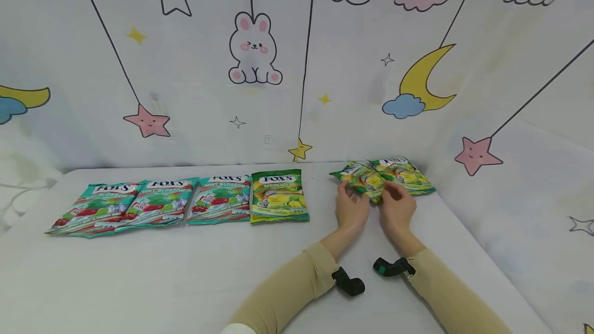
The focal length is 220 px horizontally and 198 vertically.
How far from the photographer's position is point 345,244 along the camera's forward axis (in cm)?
42.1

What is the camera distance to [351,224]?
0.436m

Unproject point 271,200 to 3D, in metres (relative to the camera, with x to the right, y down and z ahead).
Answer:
(-0.056, 0.087, 0.518)

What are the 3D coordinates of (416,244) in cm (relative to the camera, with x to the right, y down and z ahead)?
(23.7, 16.8, 42.7)

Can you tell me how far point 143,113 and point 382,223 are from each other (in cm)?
61.7

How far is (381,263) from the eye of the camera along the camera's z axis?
41.6 centimetres

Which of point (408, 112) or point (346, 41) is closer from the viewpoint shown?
point (346, 41)

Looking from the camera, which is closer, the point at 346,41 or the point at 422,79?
the point at 346,41

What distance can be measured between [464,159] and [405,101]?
0.210 metres

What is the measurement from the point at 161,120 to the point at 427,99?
2.147ft

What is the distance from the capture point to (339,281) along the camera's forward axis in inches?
14.96

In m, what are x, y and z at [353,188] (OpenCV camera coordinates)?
(0.153, 0.063, 0.573)

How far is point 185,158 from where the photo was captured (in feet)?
2.027

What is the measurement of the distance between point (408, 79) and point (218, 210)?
21.51 inches

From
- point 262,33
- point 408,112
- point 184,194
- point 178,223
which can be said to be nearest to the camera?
point 262,33

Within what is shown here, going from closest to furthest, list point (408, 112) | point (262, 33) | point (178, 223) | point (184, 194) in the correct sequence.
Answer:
point (262, 33)
point (178, 223)
point (184, 194)
point (408, 112)

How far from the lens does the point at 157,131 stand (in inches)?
21.40

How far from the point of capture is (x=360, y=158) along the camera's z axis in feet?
2.245

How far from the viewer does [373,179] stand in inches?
23.36

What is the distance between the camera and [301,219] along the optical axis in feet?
1.661

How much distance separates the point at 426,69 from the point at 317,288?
54.5 cm

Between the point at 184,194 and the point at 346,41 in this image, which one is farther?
the point at 184,194

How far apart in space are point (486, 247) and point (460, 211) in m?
0.095
